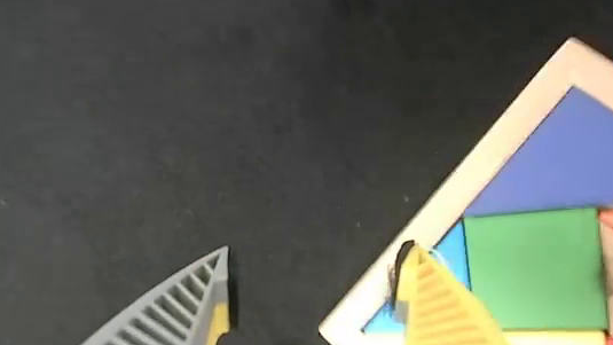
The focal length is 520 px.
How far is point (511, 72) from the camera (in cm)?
15.7
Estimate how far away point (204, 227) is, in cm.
19.6
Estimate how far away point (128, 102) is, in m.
0.203
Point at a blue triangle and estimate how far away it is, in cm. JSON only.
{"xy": [574, 162], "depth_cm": 15.1}
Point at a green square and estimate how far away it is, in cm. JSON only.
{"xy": [536, 273], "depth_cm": 15.6}
